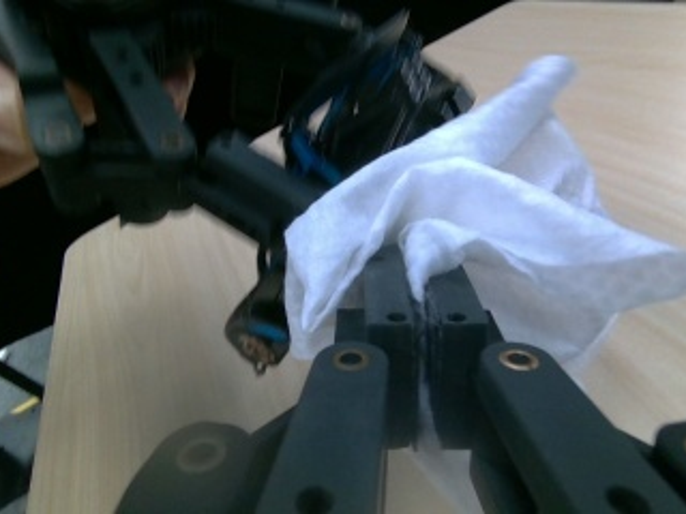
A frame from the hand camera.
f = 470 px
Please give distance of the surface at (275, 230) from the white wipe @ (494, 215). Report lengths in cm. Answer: 4.8 cm.
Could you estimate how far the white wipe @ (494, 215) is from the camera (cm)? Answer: 9.6 cm.
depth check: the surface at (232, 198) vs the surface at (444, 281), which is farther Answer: The surface at (232, 198).
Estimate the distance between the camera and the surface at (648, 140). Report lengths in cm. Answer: 27.7 cm.
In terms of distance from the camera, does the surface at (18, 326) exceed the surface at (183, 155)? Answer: Yes.
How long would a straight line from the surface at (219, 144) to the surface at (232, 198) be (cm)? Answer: 1.2 cm.
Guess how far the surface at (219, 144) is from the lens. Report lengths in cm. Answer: 10.6 cm.
